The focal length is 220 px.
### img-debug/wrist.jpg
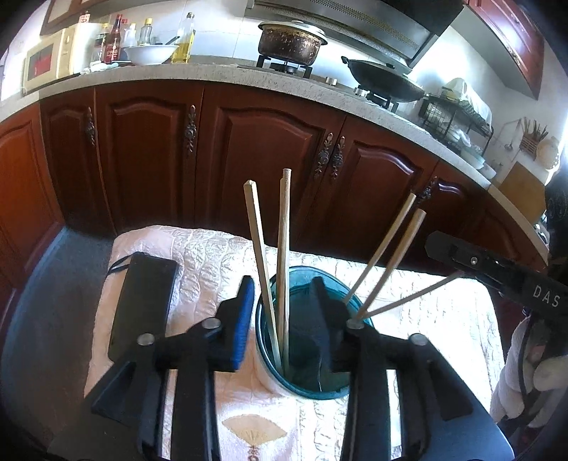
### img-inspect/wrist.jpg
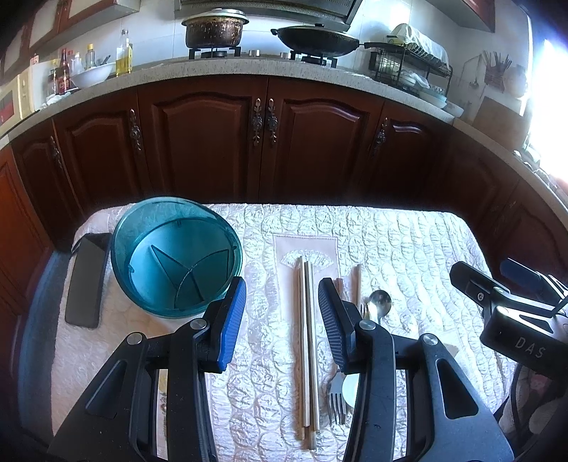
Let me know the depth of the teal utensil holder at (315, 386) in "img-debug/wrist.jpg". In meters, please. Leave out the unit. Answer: 0.153
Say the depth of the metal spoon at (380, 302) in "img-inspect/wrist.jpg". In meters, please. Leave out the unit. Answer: 0.281
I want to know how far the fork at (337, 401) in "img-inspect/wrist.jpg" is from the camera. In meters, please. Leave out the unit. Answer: 0.191
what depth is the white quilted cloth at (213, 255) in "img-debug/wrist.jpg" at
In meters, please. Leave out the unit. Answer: 0.293
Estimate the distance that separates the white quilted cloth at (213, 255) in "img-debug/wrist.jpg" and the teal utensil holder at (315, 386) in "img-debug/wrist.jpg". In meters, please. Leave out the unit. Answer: 0.213
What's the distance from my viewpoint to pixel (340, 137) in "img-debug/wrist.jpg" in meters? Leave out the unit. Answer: 0.581
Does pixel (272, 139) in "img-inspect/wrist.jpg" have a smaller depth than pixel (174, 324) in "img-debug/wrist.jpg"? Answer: No.
